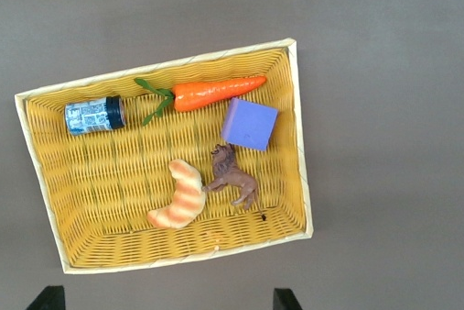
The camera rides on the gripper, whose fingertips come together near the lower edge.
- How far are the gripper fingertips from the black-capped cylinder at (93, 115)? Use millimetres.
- 385 mm.
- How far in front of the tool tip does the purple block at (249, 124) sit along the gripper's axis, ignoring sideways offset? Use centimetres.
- 34 cm.
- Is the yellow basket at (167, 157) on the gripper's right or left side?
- Left.
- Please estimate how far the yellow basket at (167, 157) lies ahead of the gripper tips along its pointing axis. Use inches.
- 16 in.
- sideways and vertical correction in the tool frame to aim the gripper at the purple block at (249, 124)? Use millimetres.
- Right: 88 mm / up: 81 mm.
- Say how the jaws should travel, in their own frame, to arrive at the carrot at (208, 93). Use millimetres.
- Right: 32 mm / up: 126 mm / forward: 367 mm.
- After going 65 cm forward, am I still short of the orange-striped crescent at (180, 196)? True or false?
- False.
